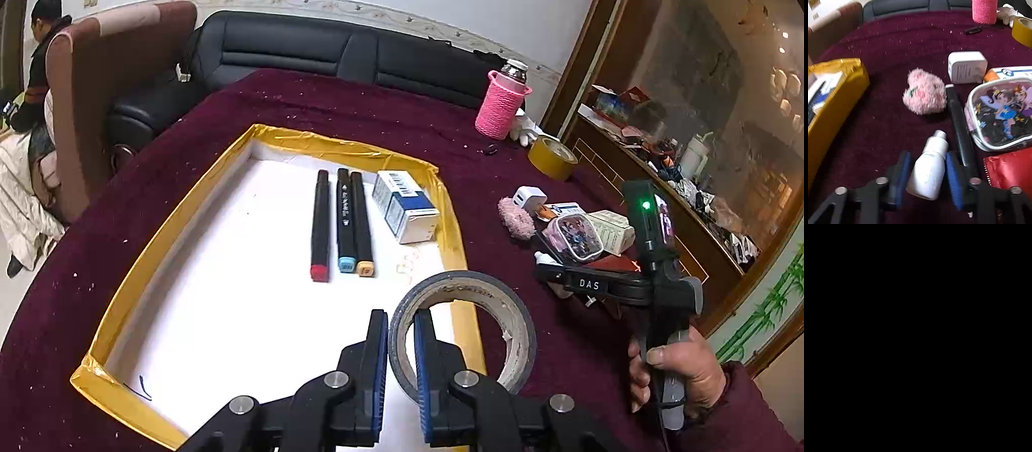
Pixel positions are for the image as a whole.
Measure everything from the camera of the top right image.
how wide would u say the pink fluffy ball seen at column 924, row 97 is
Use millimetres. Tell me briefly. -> Probably around 45 millimeters.
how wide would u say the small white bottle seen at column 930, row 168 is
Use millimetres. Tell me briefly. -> Around 23 millimeters across.
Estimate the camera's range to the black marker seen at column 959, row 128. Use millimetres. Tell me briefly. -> Roughly 132 millimeters from the viewpoint.
